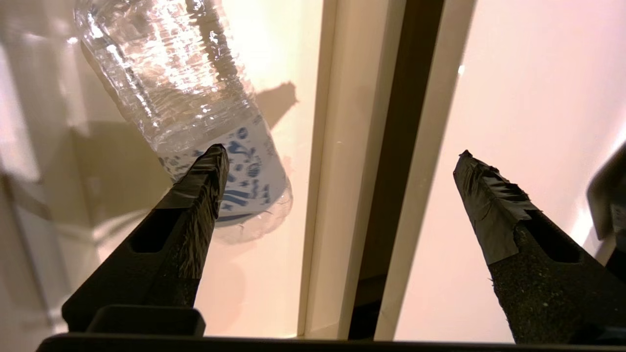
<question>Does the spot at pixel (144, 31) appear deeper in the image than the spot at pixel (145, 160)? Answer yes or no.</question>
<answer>No.</answer>
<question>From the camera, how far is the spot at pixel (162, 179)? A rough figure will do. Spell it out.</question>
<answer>Twenty-one centimetres.</answer>
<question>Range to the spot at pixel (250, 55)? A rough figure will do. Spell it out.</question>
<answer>Twenty centimetres.</answer>
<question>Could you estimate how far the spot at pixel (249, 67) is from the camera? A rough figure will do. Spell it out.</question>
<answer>Twenty centimetres.</answer>
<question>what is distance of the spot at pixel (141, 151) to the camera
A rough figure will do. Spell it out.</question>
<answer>Twenty centimetres.</answer>
